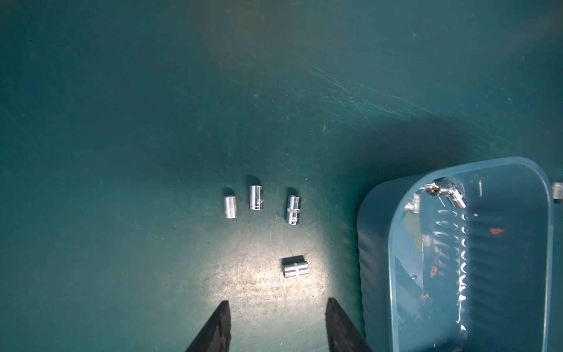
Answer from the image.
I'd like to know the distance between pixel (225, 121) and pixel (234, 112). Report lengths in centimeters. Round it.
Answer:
1 centimeter.
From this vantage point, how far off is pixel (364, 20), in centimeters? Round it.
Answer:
19 centimeters.
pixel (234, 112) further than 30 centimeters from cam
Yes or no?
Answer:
No.
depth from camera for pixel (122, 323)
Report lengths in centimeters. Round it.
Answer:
18 centimeters.
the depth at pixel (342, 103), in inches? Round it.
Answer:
8 inches.
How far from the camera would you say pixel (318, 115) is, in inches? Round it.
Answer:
7 inches.
